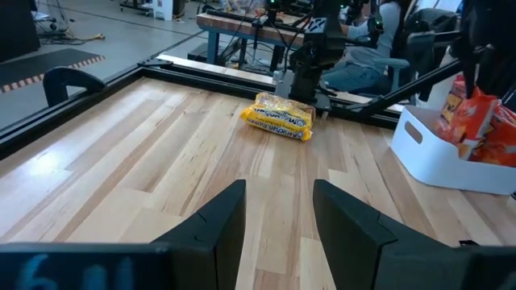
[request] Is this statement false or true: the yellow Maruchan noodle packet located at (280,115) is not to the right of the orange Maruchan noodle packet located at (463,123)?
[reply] true
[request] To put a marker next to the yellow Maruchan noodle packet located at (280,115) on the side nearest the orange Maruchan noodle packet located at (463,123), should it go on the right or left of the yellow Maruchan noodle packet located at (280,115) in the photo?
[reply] right
